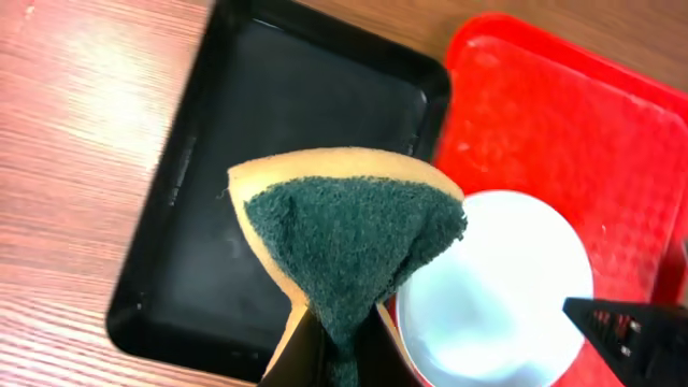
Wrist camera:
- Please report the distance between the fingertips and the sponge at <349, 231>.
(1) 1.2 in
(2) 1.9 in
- (1)
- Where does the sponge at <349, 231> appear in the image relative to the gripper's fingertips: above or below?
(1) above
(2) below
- (1)
